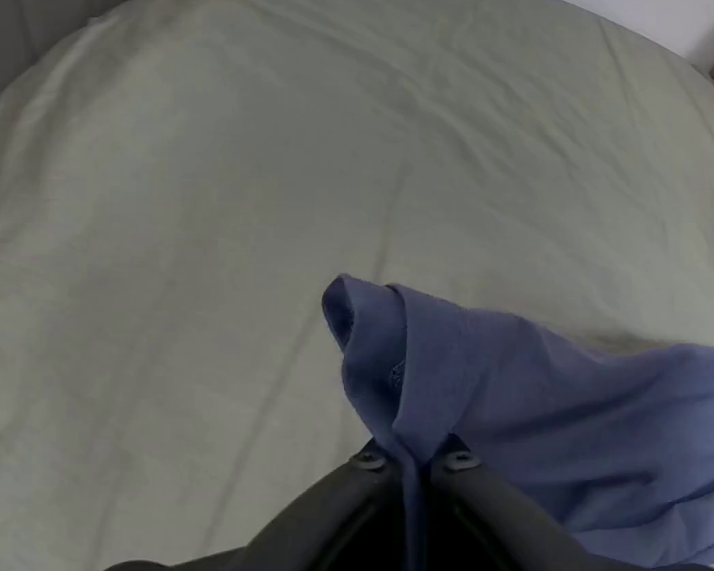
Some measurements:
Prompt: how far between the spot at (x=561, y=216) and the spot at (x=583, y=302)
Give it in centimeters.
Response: approx. 8 centimeters

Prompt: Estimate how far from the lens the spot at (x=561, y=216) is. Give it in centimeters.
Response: approx. 29 centimeters

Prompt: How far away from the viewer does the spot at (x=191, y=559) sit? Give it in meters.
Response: approx. 0.15 meters

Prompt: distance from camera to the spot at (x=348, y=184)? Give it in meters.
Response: approx. 0.28 meters

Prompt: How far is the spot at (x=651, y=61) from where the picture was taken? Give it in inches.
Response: approx. 23 inches

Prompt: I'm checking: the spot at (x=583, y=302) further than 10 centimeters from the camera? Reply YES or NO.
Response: YES

